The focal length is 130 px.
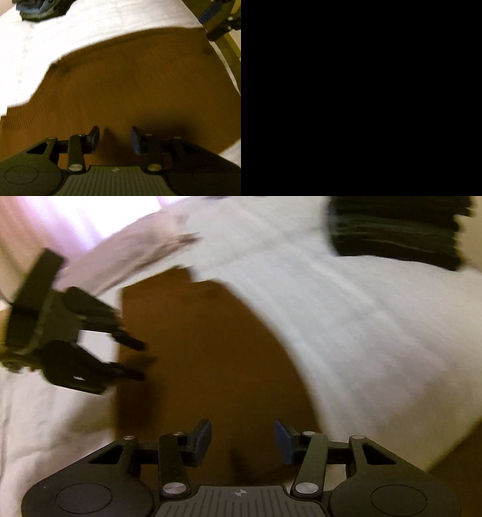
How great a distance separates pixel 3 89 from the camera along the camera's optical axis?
0.809 ft

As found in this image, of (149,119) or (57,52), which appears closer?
(149,119)

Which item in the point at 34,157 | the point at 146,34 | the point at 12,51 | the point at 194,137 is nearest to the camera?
the point at 34,157

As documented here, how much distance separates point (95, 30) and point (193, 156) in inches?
10.56

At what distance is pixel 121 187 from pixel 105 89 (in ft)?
0.50

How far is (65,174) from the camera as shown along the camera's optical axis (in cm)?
5.6

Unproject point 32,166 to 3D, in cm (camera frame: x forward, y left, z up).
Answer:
(5.5, 4.8, -3.7)

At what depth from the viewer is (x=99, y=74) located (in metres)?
0.20

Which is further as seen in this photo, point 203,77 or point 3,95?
point 3,95

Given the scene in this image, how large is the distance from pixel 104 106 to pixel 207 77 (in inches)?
6.28

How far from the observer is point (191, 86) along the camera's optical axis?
0.17m

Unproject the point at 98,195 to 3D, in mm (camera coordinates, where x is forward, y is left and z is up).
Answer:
(44, 9, -40)

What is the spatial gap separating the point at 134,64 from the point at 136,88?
0.04 meters

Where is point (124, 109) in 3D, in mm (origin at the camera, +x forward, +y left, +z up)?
(179, -5, -15)

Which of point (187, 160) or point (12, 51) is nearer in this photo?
point (187, 160)

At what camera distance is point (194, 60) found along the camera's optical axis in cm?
18.0

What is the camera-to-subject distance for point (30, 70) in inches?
9.55

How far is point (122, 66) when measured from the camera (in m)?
0.20

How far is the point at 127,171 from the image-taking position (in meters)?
0.06

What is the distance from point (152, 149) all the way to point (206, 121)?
0.12 m

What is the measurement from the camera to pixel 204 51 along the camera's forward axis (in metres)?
0.18

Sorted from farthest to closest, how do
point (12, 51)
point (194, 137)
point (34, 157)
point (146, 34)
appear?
point (12, 51) > point (146, 34) > point (194, 137) > point (34, 157)

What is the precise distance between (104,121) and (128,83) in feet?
0.20
